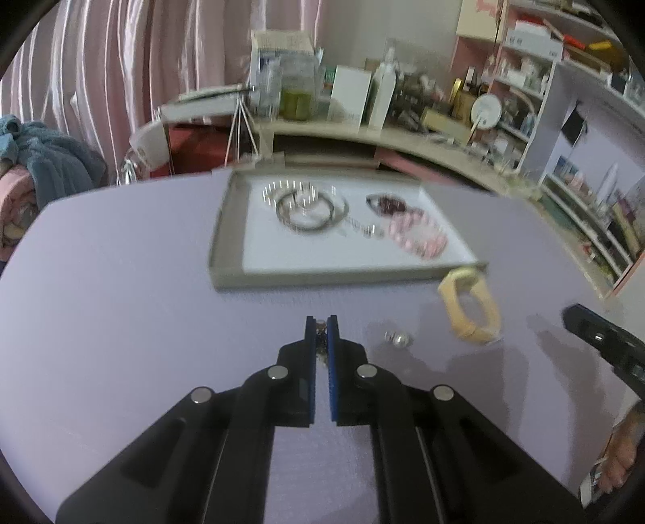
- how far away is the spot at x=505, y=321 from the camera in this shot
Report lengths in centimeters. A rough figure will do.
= 22
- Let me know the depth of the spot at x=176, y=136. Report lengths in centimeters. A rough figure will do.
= 57
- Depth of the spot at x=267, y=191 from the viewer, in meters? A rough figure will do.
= 0.32
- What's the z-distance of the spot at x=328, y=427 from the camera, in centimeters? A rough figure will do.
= 14
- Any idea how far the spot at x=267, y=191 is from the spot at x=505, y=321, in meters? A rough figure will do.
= 0.34
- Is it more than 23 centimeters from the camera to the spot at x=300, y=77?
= Yes
